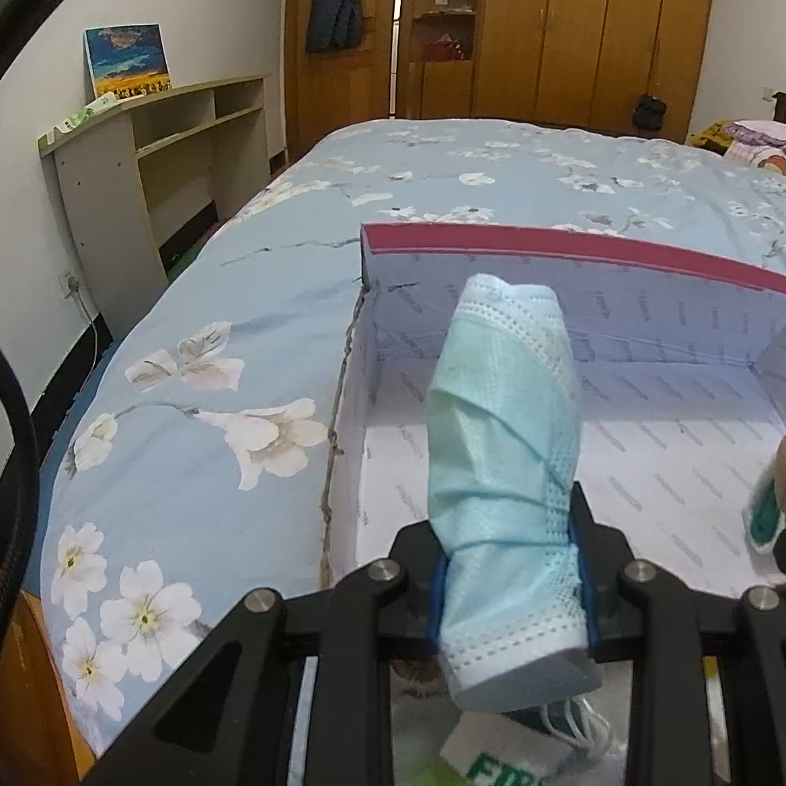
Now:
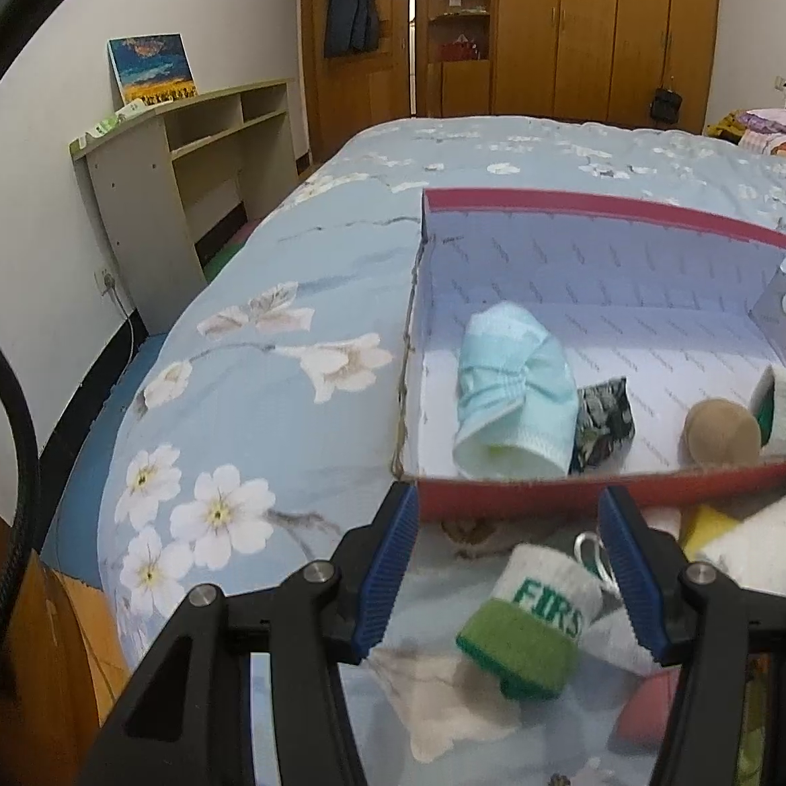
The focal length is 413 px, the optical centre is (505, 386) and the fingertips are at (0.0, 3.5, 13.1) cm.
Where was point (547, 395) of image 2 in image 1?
[510, 495]
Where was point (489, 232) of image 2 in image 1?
[446, 278]
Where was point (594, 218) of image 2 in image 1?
[580, 263]
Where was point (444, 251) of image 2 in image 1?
[390, 300]
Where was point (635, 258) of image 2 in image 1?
[626, 307]
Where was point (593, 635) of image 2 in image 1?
out of view
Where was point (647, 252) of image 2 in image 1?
[641, 300]
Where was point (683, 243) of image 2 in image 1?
[684, 291]
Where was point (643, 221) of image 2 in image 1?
[639, 267]
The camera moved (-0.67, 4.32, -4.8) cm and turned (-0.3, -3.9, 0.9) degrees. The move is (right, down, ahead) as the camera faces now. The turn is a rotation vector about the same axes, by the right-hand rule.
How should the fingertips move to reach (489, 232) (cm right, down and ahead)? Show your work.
Match in image 1: (446, 278)
Lens distortion: too large to triangulate
Estimated depth ≈ 25.0 cm
Right of the camera ≈ -1.1 cm
Down from the camera ≈ -9.8 cm
From the fingertips = (right, down, depth) - fingertips = (-1.1, -9.8, 25.0) - (0.0, 3.5, 13.1) = (-1.1, -13.3, 11.9) cm
Is that point where the fingertips would close? no
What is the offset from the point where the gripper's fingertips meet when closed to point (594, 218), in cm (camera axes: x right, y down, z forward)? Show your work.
Match in image 1: (580, 263)
Lens distortion: too large to triangulate
Estimated depth ≈ 24.6 cm
Right of the camera ≈ 5.7 cm
Down from the camera ≈ -10.8 cm
From the fingertips = (right, down, depth) - fingertips = (5.7, -10.8, 24.6) - (0.0, 3.5, 13.1) = (5.7, -14.3, 11.5) cm
Is that point where the fingertips would close? no
